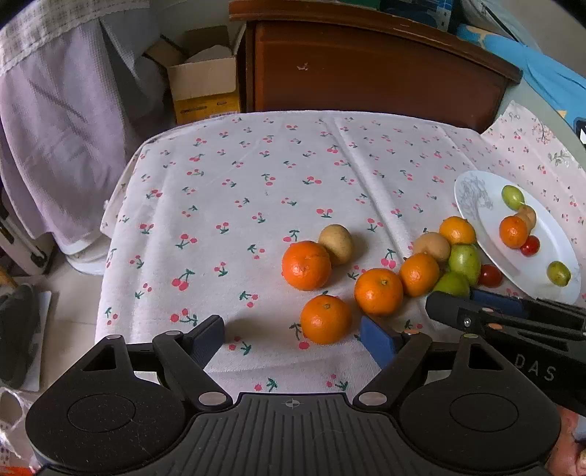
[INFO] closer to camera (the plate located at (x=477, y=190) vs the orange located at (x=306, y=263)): the orange
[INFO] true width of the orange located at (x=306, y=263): 3.1 centimetres
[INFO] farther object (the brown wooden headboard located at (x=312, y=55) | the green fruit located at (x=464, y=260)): the brown wooden headboard
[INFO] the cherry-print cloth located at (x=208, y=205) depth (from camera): 23.1 centimetres
